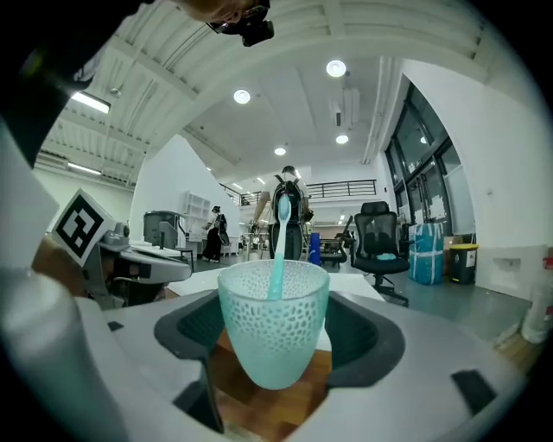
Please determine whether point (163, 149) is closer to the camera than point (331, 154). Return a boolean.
True
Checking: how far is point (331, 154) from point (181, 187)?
About 6.35 meters.
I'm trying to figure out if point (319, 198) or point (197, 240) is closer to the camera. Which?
Point (197, 240).
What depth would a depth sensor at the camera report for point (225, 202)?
About 4.76 meters.
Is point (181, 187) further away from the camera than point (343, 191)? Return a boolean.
False
